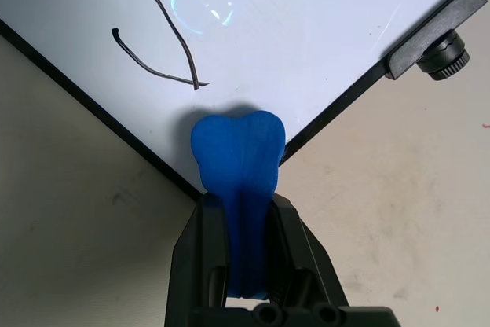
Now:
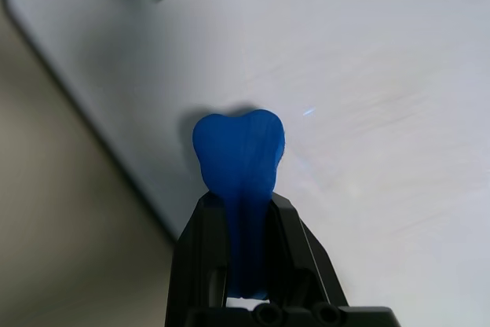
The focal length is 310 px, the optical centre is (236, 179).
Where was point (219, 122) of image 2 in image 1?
moved
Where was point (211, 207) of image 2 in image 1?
on the gripper
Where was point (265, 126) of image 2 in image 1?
moved
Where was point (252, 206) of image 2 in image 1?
moved
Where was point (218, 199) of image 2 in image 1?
on the gripper
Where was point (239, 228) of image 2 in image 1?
moved
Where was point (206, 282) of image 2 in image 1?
on the gripper
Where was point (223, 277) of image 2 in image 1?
on the gripper
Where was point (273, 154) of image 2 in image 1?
moved
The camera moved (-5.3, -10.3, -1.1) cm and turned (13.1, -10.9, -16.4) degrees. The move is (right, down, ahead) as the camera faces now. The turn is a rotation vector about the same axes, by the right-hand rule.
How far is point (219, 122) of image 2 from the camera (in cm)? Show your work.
Match in image 1: it moved, so can't triangulate
Depth ≈ 12.4 cm
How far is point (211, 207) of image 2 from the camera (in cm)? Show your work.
Match in image 1: it moves with the camera, so can't triangulate
Depth ≈ 10.8 cm
